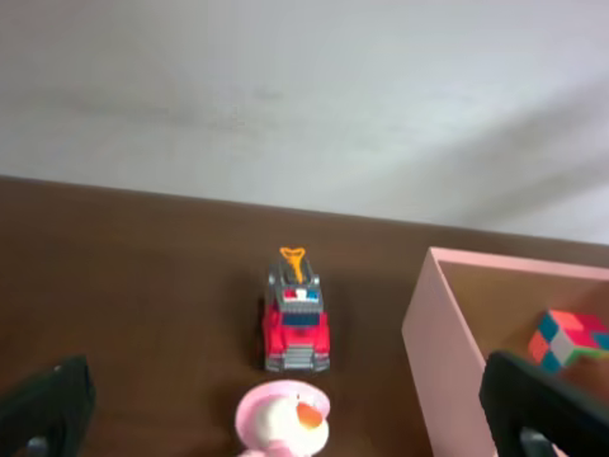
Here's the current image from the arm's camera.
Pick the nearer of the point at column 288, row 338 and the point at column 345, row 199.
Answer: point at column 288, row 338
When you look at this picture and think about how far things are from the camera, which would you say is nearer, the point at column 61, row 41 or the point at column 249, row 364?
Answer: point at column 249, row 364
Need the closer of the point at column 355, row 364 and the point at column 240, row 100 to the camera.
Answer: point at column 355, row 364
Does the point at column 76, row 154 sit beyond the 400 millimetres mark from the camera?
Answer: Yes
